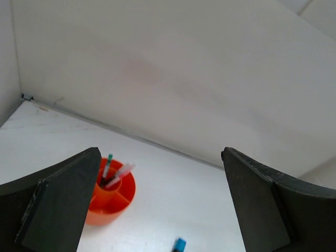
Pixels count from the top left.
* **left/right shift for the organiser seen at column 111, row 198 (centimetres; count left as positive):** 13.1
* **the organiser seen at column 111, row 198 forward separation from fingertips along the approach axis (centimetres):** 9.6
